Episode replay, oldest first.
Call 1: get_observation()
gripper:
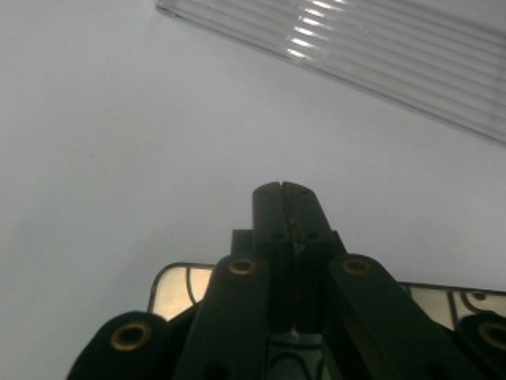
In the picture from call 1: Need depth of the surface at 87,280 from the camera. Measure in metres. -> Looks like 0.131 m.
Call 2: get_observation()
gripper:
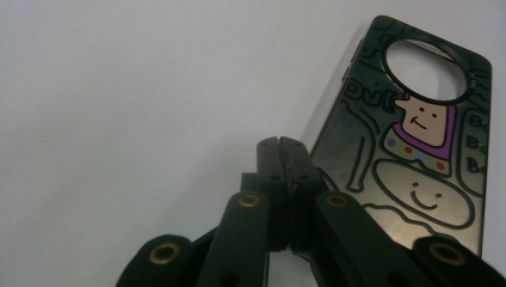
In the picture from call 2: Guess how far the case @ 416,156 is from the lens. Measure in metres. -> Maybe 0.128 m.
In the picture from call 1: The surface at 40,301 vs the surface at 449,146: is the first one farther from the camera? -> no
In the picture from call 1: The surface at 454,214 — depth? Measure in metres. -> It's 0.157 m away.
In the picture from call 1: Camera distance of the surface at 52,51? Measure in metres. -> The depth is 0.183 m.
